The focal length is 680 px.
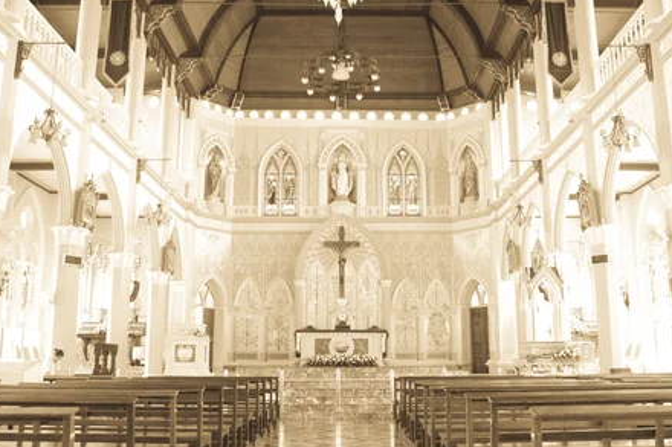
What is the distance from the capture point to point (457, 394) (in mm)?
6147

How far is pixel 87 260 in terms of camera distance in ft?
77.2

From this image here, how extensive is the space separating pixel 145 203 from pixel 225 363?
7.57 m

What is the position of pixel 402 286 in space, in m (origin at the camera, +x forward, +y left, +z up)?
(25.85, -2.52, -2.37)

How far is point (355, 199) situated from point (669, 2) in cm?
1613

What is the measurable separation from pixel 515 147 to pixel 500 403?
1900cm

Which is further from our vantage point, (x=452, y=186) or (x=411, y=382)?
(x=452, y=186)

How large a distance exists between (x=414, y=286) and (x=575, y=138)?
1082 cm

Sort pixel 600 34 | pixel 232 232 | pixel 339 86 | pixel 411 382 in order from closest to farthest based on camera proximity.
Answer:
pixel 411 382, pixel 339 86, pixel 600 34, pixel 232 232

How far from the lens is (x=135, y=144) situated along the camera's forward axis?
1835 centimetres

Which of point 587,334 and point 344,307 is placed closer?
point 587,334

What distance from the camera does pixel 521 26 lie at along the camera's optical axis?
65.3ft

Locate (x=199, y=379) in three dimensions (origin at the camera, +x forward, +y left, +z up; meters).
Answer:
(9.90, 1.97, -2.25)

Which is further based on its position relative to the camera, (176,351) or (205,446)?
(176,351)

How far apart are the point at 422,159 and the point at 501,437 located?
21.9 metres

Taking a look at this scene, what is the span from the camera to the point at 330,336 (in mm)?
20412

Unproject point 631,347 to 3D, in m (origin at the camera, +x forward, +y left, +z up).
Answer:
(20.98, -9.16, -3.83)

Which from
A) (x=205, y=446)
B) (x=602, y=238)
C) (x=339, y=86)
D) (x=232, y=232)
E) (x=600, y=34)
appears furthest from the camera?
(x=232, y=232)

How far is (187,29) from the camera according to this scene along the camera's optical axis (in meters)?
22.4

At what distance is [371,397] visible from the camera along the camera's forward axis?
16.1 meters

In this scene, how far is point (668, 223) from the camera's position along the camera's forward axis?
1173 cm

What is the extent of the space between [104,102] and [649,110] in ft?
39.3

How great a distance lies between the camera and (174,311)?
77.6 ft
